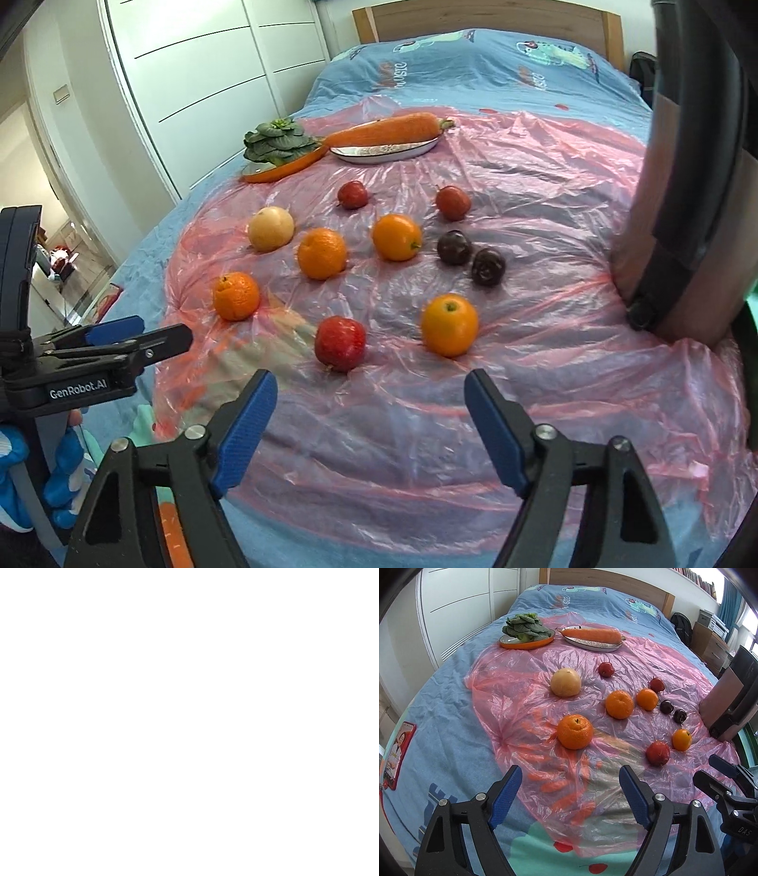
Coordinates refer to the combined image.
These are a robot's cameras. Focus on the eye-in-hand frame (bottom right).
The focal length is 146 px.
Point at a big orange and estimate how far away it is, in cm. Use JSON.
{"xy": [575, 731], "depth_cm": 16.7}
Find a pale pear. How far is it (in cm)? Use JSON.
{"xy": [566, 682], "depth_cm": 21.8}
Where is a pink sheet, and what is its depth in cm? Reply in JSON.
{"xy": [512, 691], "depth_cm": 21.6}
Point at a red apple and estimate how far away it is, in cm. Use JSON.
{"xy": [659, 753], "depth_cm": 16.5}
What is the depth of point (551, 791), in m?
0.145
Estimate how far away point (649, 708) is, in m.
0.229
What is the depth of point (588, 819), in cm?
13.1
